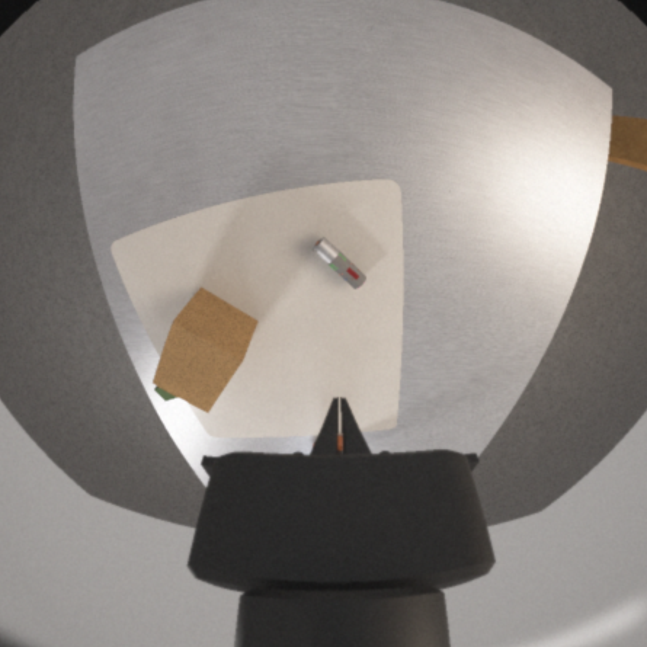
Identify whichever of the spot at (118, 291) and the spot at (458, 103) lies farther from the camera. The spot at (118, 291) is further away.
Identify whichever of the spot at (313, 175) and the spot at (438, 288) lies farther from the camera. The spot at (438, 288) is further away.
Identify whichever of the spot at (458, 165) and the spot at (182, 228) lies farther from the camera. The spot at (182, 228) is further away.
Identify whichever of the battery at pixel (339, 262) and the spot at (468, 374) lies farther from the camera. The spot at (468, 374) is further away.
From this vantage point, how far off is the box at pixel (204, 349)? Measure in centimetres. Roughly 30.0 cm.
